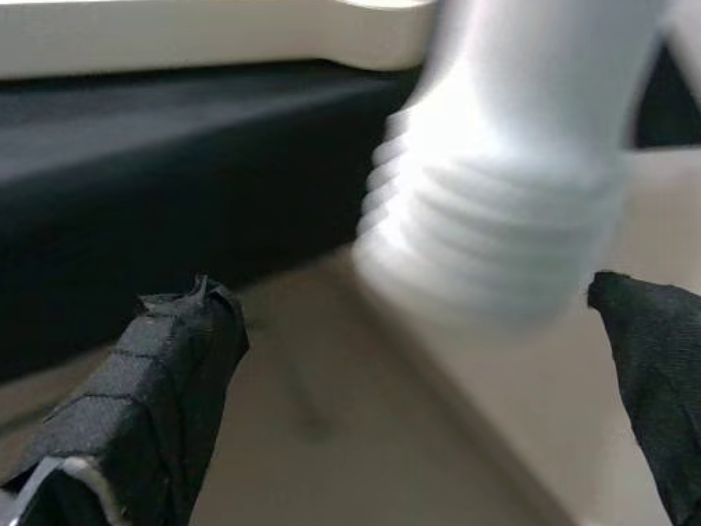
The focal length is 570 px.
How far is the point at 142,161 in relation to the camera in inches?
8.92

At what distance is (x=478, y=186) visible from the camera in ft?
0.327

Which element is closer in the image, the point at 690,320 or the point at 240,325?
the point at 690,320

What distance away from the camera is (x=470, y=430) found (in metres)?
0.881

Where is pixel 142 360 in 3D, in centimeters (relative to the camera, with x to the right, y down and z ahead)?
(-2.7, 1.2, 7.4)

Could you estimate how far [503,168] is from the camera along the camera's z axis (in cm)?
9.9

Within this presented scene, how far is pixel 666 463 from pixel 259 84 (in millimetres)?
229

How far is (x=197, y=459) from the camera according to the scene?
83 millimetres

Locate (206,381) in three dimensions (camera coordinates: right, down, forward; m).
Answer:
(-0.022, 0.018, 0.087)

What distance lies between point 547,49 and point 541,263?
0.038m

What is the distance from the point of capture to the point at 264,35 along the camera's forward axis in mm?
259

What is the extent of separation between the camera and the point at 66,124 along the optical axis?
22.9 centimetres

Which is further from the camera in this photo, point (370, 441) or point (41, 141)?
point (370, 441)

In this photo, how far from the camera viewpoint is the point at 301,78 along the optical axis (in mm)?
264

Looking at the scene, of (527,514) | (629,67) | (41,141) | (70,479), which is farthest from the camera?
(527,514)

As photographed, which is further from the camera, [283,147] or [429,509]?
[429,509]

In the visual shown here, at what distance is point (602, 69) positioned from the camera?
0.097 m

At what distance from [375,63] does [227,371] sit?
0.650 feet

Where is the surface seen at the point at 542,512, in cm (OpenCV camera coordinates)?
(28.1, 36.5, 81.9)

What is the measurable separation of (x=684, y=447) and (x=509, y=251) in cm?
4.2

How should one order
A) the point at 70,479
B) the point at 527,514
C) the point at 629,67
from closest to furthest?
the point at 70,479
the point at 629,67
the point at 527,514

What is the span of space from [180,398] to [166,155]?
0.567ft

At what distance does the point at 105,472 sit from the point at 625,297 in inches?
3.12
